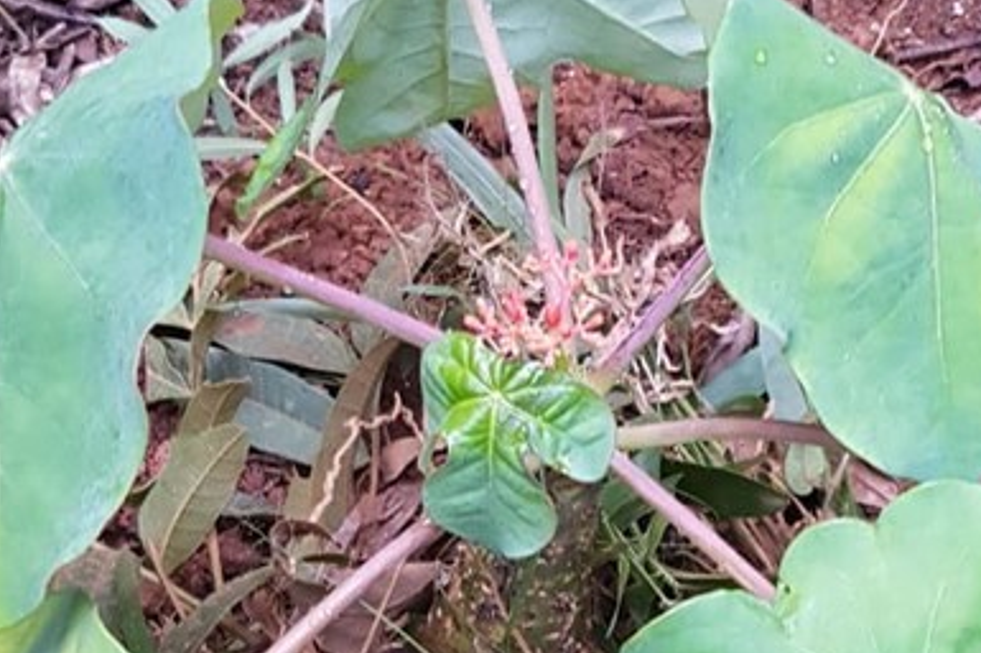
- gripper opening for the small green leaflet at [505, 442]: 7.0 cm
- camera range to the thick plant stem at [515, 126]: 82.7 cm
- the small green leaflet at [505, 442] depth (from camera): 73.6 cm
- straight-line distance the small green leaflet at [505, 442] to the thick plant stem at [515, 126]: 14.5 cm
